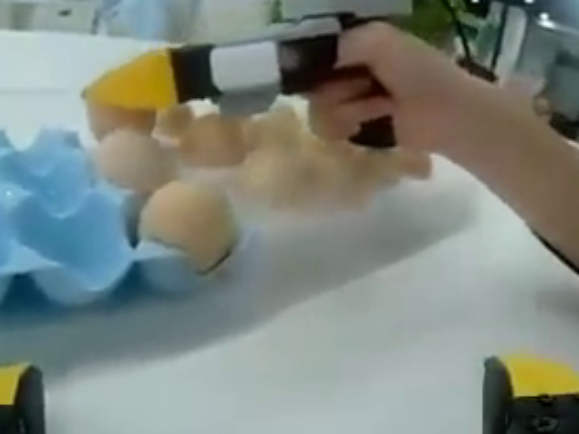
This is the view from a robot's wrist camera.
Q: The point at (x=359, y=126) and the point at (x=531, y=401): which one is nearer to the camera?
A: point at (x=531, y=401)
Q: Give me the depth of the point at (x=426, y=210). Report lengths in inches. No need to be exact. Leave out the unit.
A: 14
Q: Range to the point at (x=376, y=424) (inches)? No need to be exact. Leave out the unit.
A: 6
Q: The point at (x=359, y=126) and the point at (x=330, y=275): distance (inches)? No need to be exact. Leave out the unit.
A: 4
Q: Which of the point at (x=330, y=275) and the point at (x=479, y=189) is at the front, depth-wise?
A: point at (x=330, y=275)
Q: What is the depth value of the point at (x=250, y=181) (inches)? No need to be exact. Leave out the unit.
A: 9
